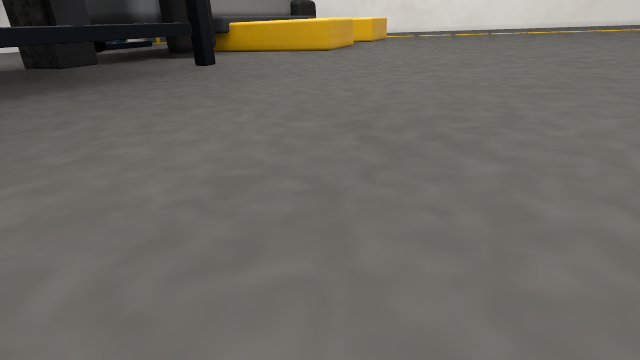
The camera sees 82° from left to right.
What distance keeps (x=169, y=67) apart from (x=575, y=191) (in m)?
1.675

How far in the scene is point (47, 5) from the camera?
169.5cm

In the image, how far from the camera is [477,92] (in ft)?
2.655

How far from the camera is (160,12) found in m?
2.095

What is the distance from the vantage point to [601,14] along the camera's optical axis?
3.837 metres

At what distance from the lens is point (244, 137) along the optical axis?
56.0 centimetres

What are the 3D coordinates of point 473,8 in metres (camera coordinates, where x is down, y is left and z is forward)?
(-2.000, -1.790, 4.287)

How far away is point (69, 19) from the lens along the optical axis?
1.764 meters

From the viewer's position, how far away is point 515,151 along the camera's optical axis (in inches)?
17.79

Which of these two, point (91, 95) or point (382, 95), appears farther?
point (91, 95)

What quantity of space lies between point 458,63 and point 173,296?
1.336 meters

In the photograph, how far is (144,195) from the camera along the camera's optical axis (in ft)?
1.240

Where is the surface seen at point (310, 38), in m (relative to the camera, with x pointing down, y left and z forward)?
(-0.838, 0.056, 2.177)

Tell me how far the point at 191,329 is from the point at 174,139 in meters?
0.416

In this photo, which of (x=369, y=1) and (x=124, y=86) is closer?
(x=124, y=86)

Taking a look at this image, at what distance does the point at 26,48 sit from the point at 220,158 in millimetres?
2019

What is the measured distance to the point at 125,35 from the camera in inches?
50.18

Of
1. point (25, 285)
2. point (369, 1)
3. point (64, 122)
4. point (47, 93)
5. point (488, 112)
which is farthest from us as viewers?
point (369, 1)

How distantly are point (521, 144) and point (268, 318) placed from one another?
41.1 centimetres

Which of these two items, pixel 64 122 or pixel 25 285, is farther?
pixel 64 122

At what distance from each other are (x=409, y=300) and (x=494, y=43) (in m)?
2.353

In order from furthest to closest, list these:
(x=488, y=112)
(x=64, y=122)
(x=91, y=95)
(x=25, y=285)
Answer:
(x=91, y=95) > (x=64, y=122) > (x=488, y=112) > (x=25, y=285)

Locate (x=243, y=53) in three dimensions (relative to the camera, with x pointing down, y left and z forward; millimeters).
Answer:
(-790, 478, 2295)
